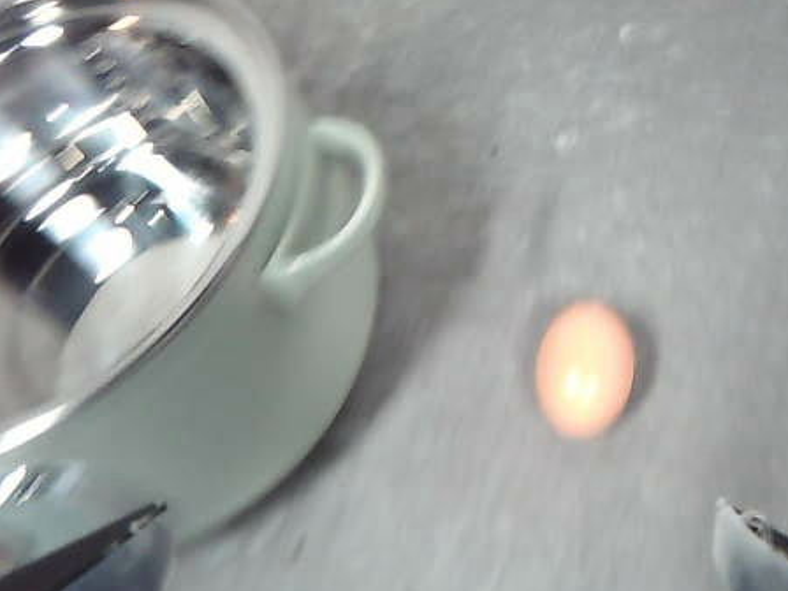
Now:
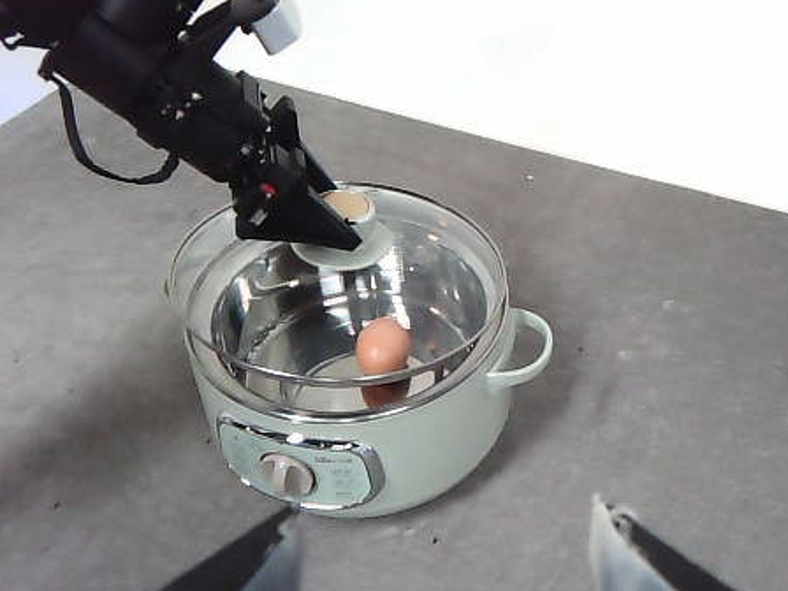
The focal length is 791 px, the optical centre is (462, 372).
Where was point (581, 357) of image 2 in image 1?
[497, 166]
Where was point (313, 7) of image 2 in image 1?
out of view
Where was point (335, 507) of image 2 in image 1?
hidden
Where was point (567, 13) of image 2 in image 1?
out of view
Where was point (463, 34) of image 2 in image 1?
out of view
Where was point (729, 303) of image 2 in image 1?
[725, 2]
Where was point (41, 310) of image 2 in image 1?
out of view
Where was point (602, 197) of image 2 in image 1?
out of view
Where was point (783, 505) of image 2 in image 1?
out of view
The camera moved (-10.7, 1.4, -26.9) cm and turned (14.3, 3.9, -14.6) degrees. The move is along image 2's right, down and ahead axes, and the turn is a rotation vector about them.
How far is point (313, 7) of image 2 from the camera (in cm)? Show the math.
Same point in image 1: out of view, so can't triangulate
Depth by eye ≈ 95.7 cm
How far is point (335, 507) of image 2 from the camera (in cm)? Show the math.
Same point in image 1: hidden, so can't triangulate
Depth by eye ≈ 55.8 cm
